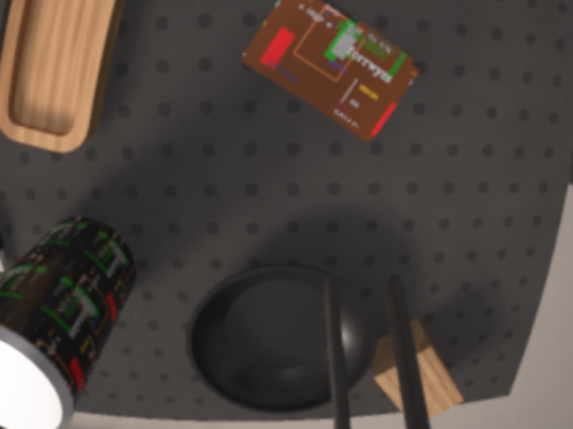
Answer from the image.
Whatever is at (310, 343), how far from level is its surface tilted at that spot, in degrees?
0°
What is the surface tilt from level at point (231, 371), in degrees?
44°
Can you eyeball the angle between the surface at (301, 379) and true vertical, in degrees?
49°
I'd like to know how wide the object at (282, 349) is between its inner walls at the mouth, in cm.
11.3 cm
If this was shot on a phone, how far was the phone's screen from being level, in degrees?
22°
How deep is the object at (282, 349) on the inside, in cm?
2.3 cm
